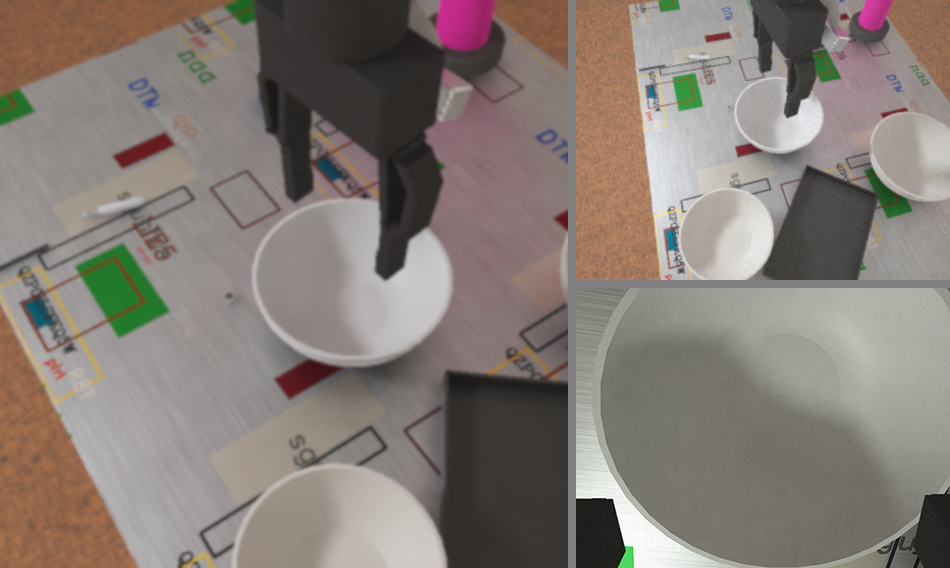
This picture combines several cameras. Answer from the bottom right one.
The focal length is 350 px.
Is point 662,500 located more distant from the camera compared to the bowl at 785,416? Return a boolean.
false
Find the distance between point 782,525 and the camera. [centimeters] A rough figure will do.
Somewhere near 19 cm.
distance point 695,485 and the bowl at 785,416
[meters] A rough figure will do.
Somewhere around 0.06 m.
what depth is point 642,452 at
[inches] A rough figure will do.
6 in or so.
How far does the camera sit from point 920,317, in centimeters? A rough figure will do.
It's roughly 14 cm from the lens.
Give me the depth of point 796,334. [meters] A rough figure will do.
Somewhere near 0.17 m.
